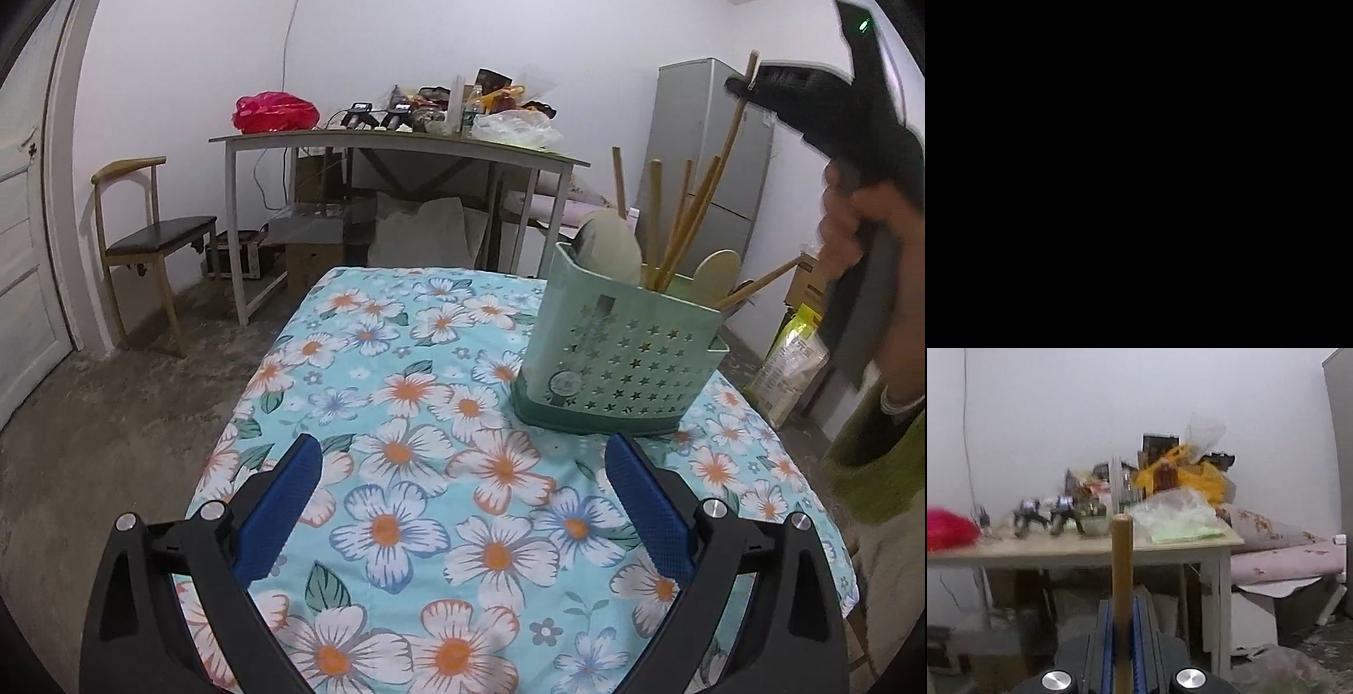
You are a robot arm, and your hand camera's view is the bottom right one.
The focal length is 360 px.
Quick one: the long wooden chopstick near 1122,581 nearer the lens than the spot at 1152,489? Yes
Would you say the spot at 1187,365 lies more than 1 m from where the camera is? Yes
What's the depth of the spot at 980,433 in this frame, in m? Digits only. 2.331
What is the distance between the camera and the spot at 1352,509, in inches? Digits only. 73.3
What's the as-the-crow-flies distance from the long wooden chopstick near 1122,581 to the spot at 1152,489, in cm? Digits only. 132.5
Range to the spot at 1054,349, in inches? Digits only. 87.6
